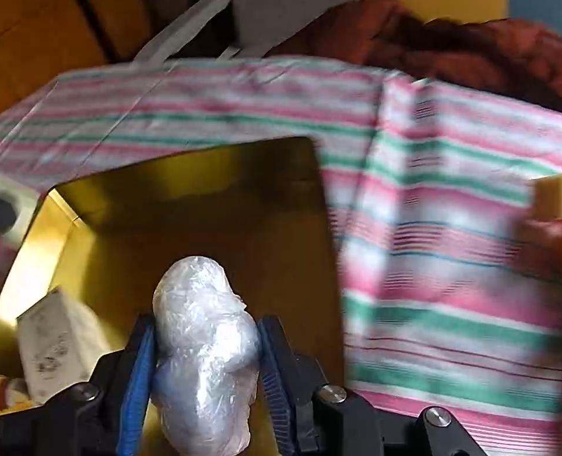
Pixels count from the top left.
camera range to the spot at pixel column 347, row 274	26.4 cm
camera depth of the spot at pixel column 193, row 289	11.0 cm
the spot at pixel column 469, row 273 camera range	24.5 cm
the spot at pixel column 310, row 18 distance from viewpoint	85.1 cm
sensor-to-spot at pixel column 9, row 111 distance	63.9 cm
estimated depth of the spot at pixel column 119, row 416	6.2 cm
the spot at pixel column 119, row 416 / the spot at pixel column 313, row 277 distance	21.3 cm
